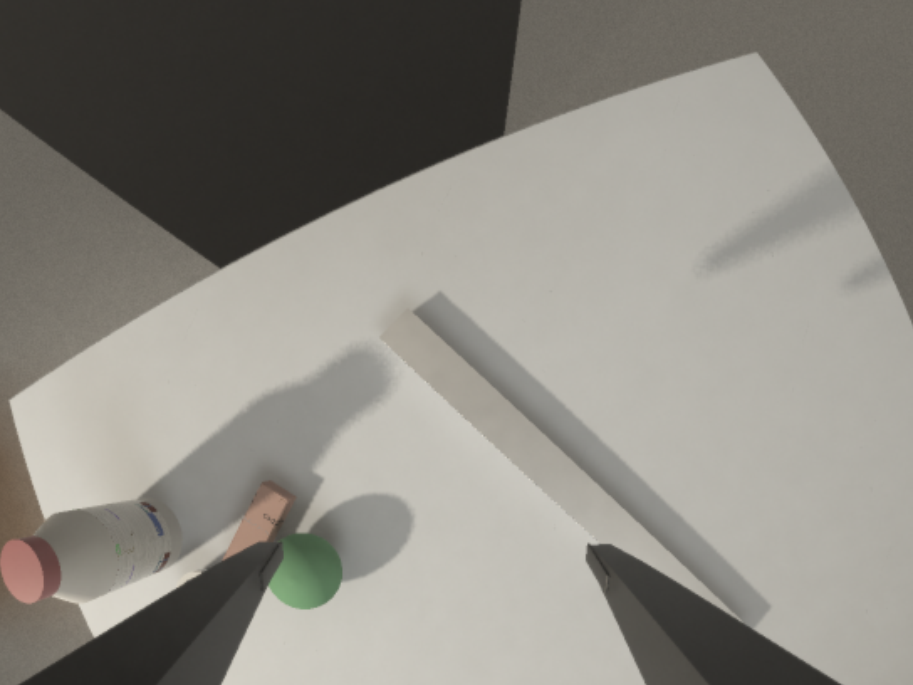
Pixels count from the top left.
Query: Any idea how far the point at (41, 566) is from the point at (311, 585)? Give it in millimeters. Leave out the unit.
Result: 135
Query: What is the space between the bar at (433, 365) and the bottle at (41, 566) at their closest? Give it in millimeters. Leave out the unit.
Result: 170
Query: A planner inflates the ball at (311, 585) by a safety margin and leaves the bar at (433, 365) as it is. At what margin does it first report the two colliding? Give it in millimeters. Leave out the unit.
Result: 101
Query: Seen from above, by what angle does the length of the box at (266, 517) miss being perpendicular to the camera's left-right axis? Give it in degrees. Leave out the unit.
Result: 32
